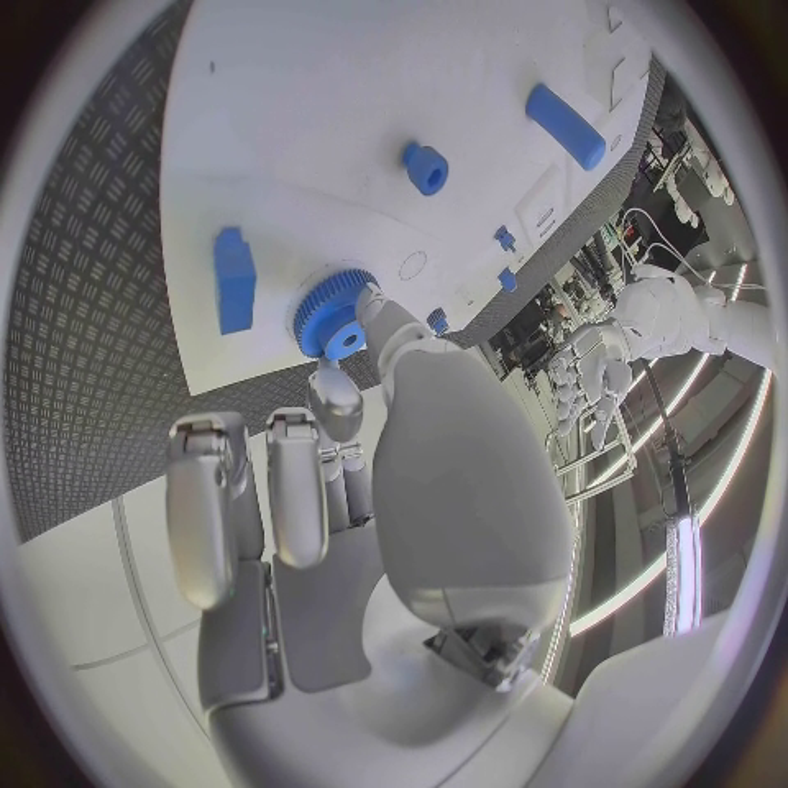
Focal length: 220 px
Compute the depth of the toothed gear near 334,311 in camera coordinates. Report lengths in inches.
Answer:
4.7
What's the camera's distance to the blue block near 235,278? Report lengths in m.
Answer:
0.056
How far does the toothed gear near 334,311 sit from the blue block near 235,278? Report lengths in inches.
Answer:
2.6
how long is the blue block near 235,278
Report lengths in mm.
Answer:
32
